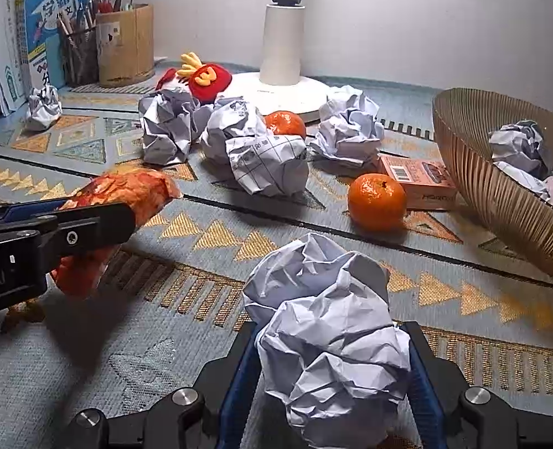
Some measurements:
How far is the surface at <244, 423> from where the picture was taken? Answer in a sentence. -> From where the picture was taken, the surface at <244, 423> is about 8.5 cm away.
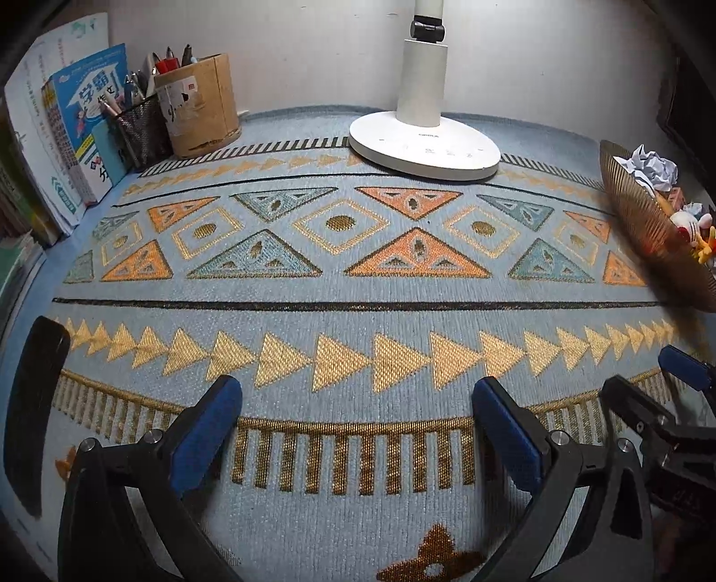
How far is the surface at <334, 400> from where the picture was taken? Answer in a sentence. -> From where the picture was taken, the surface at <334, 400> is about 11.1 cm away.
